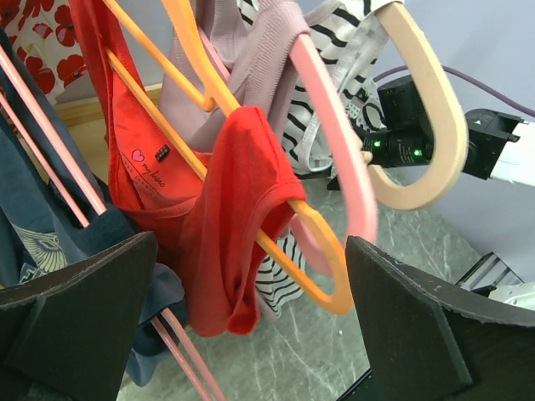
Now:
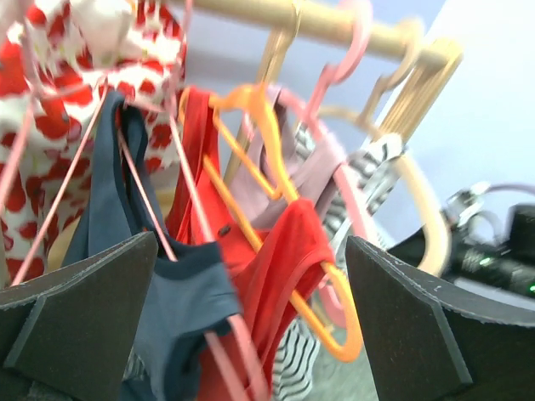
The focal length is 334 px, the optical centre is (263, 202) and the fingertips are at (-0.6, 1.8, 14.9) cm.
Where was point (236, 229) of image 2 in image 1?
[175, 151]
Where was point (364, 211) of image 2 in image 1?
[339, 103]
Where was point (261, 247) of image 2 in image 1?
[205, 179]
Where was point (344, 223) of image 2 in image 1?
[313, 117]
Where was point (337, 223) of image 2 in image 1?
[305, 117]
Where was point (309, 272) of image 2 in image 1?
[273, 212]
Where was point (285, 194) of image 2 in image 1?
[219, 102]
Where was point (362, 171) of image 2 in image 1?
[334, 35]
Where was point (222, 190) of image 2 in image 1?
[143, 100]
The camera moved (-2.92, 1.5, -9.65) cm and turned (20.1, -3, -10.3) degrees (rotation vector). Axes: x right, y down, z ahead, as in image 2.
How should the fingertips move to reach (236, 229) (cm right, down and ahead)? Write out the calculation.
Same point in image 1: (175, 151)
Lens distortion: small
Corrected for the turn = (175, 151) rotated by (-20.1, 3, 10.3) degrees = (193, 255)
Parallax in x = 193 - 236 = -43 px
Pixels from centre = 193 - 263 = -70 px
Depth = (focal length × move right - pixels from centre × move ahead) / parallax = (334 × (-2.92) - (-70) × (-9.65)) / (-43) = (-975.28 - 675.5) / (-43) = -1650.78 / (-43) = 38.4 cm
Right of the camera = (x - centre x) × depth / focal length = (236 - 263) × 38.4 / 334 = -3.1 cm
Down from the camera = (y - centre y) × depth / focal length = (229 - 202) × 38.4 / 334 = 3.1 cm
Offset = (right, down, depth) - fingertips = (-3.1, 3.1, 38.4) - (-0.6, 1.8, 14.9) = (-2.5, 1.3, 23.5) cm
Between the fingers? no
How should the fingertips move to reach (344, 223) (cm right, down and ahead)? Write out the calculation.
Same point in image 1: (313, 117)
Lens distortion: small
Corrected for the turn = (313, 117) rotated by (-20.1, 3, 10.3) degrees = (334, 247)
Parallax in y = 247 - 223 = 24 px
Pixels from centre = 247 - 202 = 45 px
Depth = (focal length × move down - pixels from centre × move ahead) / parallax = (334 × 1.5 - 45 × (-9.65)) / 24 = (501 - (-434.25)) / 24 = 935.25 / 24 = 39.0 cm
Right of the camera = (x - centre x) × depth / focal length = (344 - 263) × 39.0 / 334 = 9.5 cm
Down from the camera = (y - centre y) × depth / focal length = (223 - 202) × 39.0 / 334 = 2.5 cm
Offset = (right, down, depth) - fingertips = (9.5, 2.5, 39.0) - (-0.6, 1.8, 14.9) = (10.1, 0.7, 24.1) cm
Between the fingers? no
